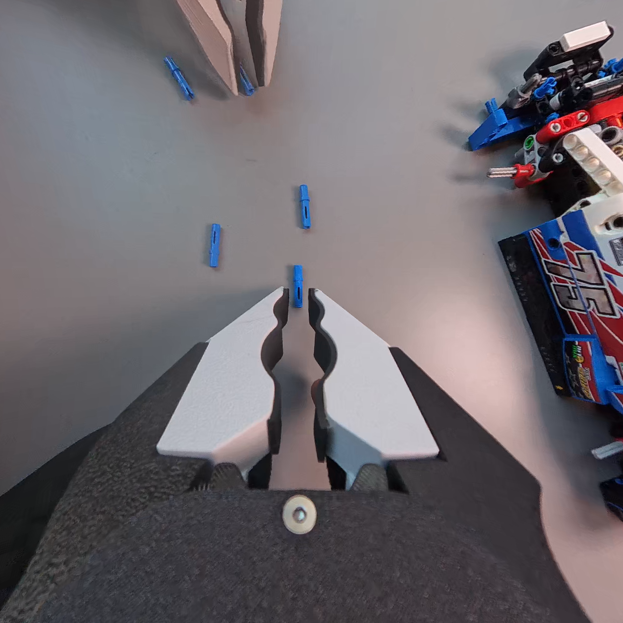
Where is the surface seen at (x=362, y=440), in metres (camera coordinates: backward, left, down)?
(-0.066, -0.012, 0.030)

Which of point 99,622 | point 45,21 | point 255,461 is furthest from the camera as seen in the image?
point 45,21

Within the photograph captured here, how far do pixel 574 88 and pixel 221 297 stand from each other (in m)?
0.214

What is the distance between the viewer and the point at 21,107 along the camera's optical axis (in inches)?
6.03

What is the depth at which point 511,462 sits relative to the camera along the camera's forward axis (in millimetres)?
63

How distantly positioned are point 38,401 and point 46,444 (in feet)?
0.077

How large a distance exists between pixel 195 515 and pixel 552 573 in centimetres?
6.0

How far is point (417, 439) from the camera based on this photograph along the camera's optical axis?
66 millimetres

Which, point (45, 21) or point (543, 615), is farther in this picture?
point (45, 21)

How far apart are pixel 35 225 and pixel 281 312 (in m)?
0.150

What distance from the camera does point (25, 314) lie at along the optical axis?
14.7cm

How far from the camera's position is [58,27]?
0.517ft

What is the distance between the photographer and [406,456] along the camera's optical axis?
0.063m

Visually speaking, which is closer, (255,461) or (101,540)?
(101,540)

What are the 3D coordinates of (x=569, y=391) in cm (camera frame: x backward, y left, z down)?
(-16.4, -14.4, 4.5)

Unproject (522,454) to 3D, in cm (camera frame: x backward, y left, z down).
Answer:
(-16.8, -12.2, 8.3)

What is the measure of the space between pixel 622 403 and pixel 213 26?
259 mm

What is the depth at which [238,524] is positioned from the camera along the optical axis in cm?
4.7

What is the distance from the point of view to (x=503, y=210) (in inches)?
6.93

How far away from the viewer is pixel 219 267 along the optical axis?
159 mm

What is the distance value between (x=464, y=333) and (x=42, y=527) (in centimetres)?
23.5

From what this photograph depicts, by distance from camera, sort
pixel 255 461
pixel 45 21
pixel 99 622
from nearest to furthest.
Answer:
pixel 99 622 → pixel 255 461 → pixel 45 21

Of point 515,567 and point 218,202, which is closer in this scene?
point 515,567
